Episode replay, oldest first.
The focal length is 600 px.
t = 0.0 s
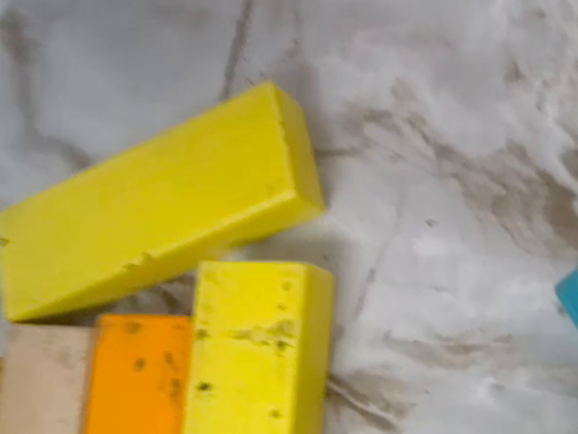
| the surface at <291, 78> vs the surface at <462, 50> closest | the surface at <462, 50> |
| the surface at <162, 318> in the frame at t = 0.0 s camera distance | 6.4in |
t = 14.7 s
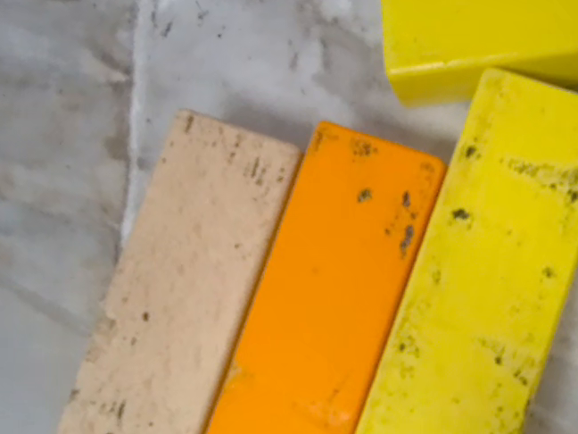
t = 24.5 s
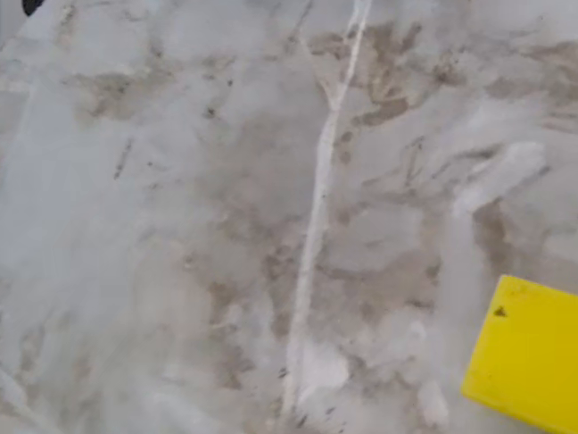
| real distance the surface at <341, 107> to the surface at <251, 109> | 1.5in |
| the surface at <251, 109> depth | 9.4in |
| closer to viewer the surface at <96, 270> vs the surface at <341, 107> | the surface at <341, 107> |
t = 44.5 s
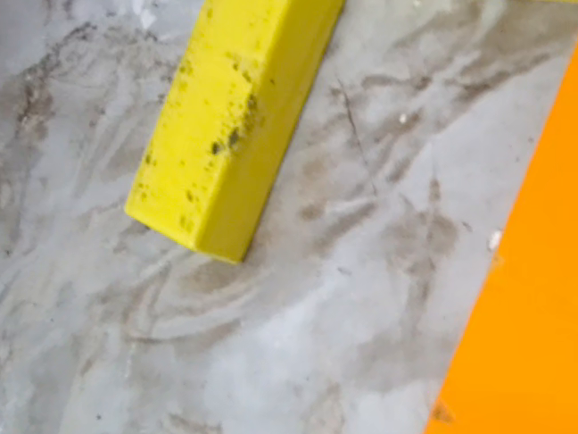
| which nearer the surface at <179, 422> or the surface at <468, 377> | the surface at <468, 377> |
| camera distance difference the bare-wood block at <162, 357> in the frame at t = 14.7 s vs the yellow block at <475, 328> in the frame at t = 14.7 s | 1.0in |
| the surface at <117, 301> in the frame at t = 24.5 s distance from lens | 9.5in |
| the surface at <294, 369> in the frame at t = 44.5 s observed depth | 5.4in |
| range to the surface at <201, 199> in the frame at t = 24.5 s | 9.3in |
